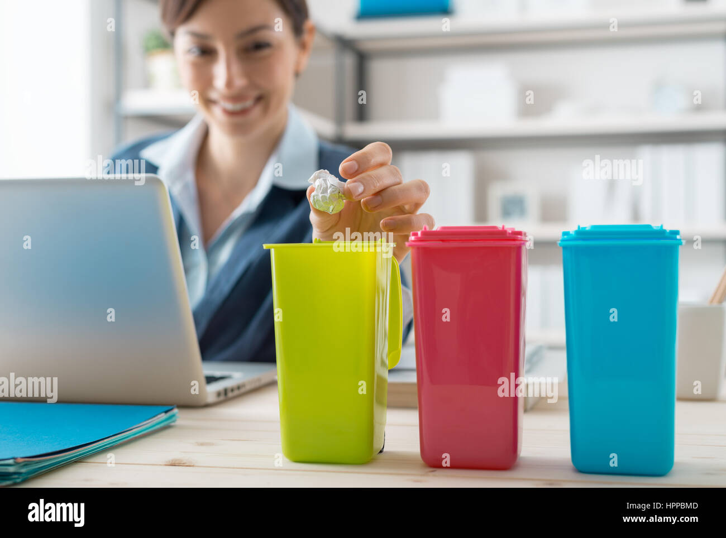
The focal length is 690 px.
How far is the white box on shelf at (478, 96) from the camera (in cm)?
260.0
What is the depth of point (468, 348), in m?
0.559
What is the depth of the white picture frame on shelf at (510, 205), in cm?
270.1
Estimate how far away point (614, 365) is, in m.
0.537
